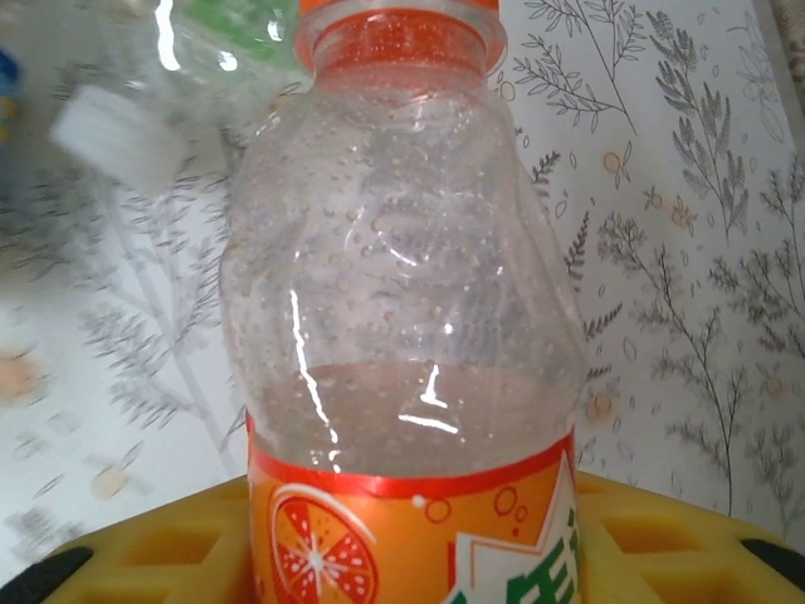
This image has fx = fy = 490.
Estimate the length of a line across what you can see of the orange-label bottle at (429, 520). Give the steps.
Real span ≈ 4.1 cm
Endpoints: (251, 524), (576, 518)
Span in the image = sqrt((576 - 251)^2 + (524 - 518)^2) = 325 px
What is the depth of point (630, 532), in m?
0.07
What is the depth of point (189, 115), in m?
0.18
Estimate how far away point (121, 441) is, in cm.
17.2
